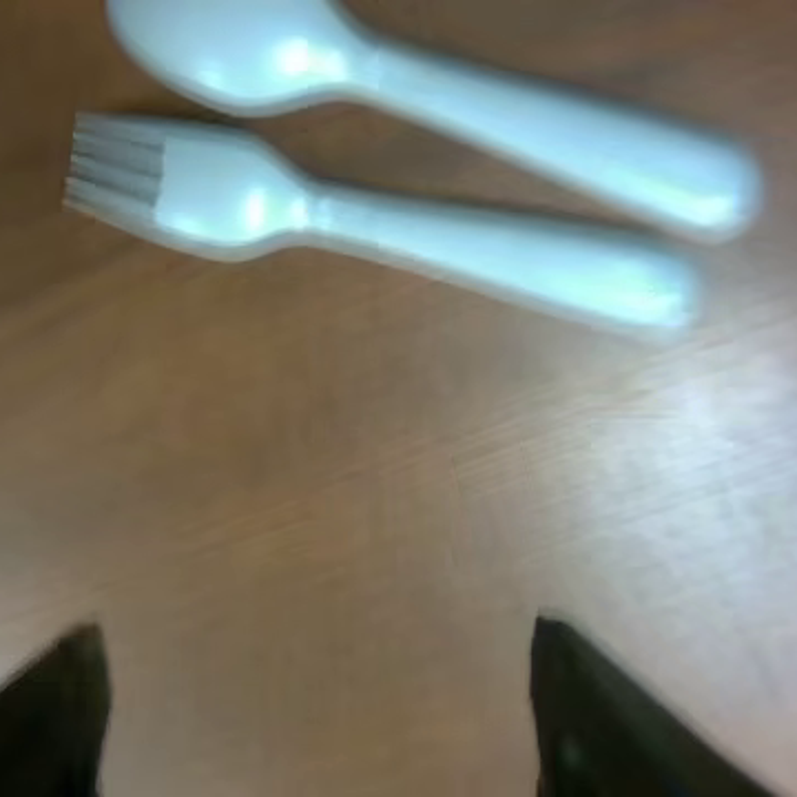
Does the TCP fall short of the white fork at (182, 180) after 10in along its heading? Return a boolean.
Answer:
false
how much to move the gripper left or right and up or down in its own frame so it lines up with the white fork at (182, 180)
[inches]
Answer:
left by 1.1in; up by 1.8in
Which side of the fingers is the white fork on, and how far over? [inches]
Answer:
left by 1.1in
